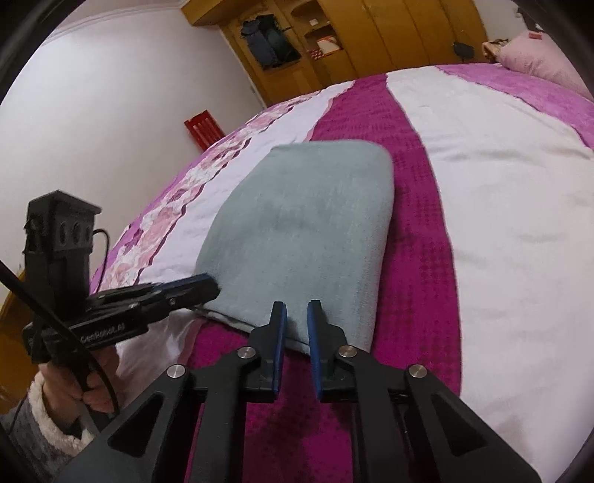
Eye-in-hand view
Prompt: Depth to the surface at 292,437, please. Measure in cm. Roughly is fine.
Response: 9 cm.

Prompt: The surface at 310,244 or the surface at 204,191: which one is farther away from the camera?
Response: The surface at 204,191.

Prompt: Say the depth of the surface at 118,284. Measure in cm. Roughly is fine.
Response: 33 cm.

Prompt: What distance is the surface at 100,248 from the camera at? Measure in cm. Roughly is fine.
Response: 118 cm.

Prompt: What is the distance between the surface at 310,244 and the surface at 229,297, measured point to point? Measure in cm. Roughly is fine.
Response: 7 cm.

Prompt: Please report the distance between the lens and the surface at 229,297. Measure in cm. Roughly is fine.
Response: 15 cm.

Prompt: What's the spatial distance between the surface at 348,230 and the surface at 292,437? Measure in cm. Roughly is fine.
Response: 12 cm.

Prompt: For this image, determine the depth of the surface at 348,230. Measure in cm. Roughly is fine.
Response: 14 cm.

